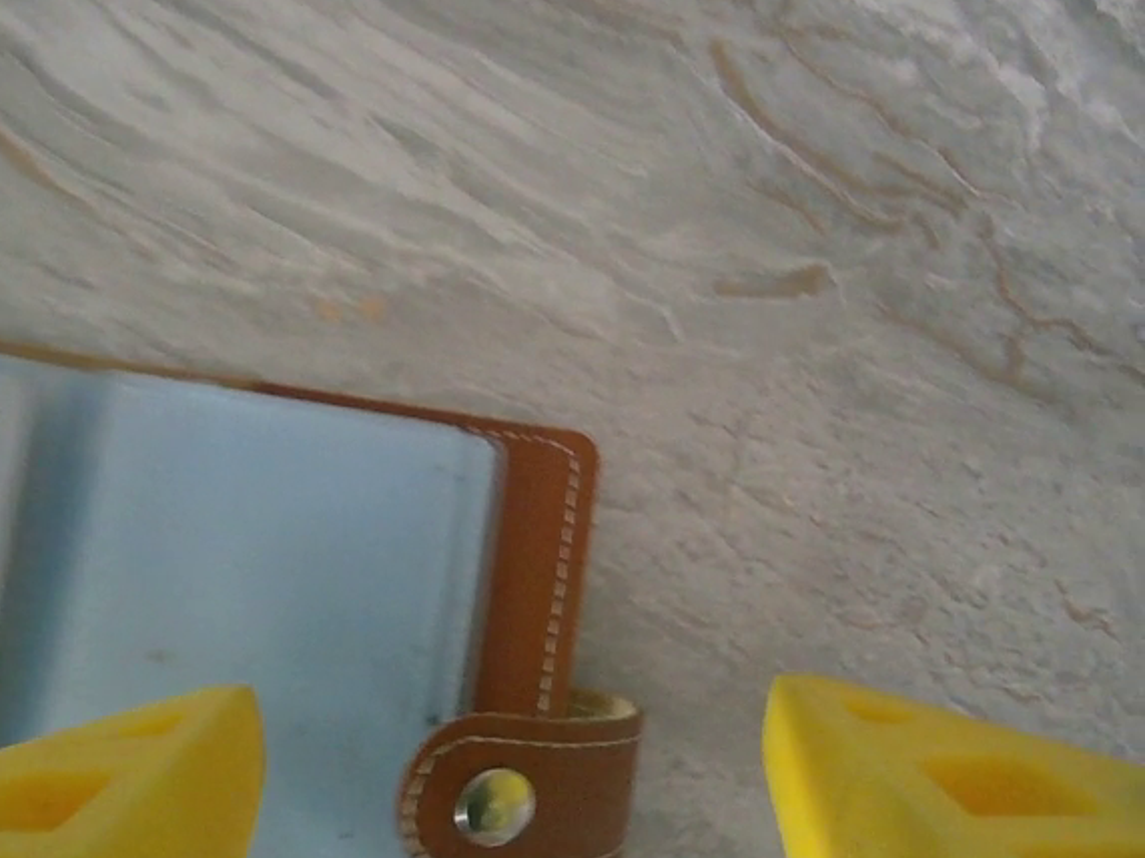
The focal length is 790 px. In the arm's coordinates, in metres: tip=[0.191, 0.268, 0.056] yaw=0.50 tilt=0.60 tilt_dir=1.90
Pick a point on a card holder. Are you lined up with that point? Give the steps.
Card holder: pixel (564, 738)
Where the gripper would land if it went straight down: (505, 702)
Error right in the picture ≈ 0.007 m
Error up in the picture ≈ -0.005 m
Picture right, in the arm's axes = (cos(yaw), sin(yaw)) = (cos(0.50), sin(0.50)) = (0.878, 0.479)
Picture up, in the arm's axes = (-sin(yaw), cos(yaw)) = (-0.479, 0.878)
Move = error right * picture right + error up * picture up = 0.007 * (0.878, 0.479) + (-0.005) * (-0.479, 0.878) = (0.009, -0.001) m
New position = tip + move = (0.191, 0.268) + (0.009, -0.001) = (0.200, 0.267) m
Distance to move = sqrt(0.009^2 + (-0.001)^2) = 0.009 m
Lined up (within 0.02 m)? 0.009 < 0.02, so yes
